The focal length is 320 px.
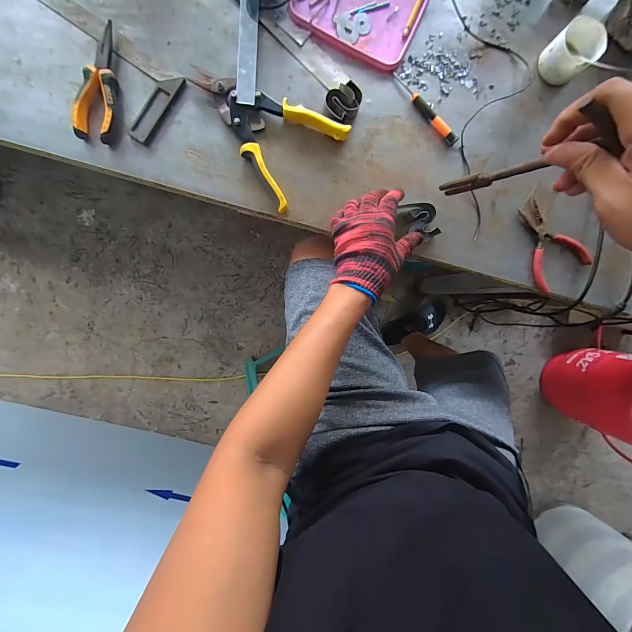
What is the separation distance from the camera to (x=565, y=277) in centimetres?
54.4

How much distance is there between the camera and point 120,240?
1.178 m

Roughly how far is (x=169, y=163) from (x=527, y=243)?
0.576m

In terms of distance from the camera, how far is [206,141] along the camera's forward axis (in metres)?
0.477

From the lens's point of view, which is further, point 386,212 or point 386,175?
point 386,175

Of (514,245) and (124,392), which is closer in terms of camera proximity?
(514,245)

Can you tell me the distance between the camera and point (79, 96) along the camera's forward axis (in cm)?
44.6

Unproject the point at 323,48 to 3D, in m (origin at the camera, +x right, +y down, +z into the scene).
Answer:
(0.011, -0.400, 0.482)

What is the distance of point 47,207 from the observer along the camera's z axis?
116.2 centimetres

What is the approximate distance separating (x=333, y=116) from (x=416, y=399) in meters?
0.449

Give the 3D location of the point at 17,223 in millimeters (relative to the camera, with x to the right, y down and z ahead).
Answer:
(-1075, -335, 1157)

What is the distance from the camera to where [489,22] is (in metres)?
0.502

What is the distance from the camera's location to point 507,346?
1.345 metres

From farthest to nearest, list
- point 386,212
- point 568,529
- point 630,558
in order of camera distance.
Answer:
point 568,529 > point 630,558 > point 386,212

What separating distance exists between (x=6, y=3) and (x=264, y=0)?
355 mm

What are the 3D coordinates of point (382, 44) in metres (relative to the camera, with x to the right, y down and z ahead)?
(0.102, -0.411, 0.488)

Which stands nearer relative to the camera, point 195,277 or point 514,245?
point 514,245

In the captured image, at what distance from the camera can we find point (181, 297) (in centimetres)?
120.4

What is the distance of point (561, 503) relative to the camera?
4.657 feet

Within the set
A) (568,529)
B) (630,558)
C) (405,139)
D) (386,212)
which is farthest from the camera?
(568,529)

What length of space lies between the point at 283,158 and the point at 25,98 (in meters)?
0.366

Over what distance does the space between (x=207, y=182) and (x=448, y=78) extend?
0.406m

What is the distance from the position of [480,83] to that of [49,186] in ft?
4.535
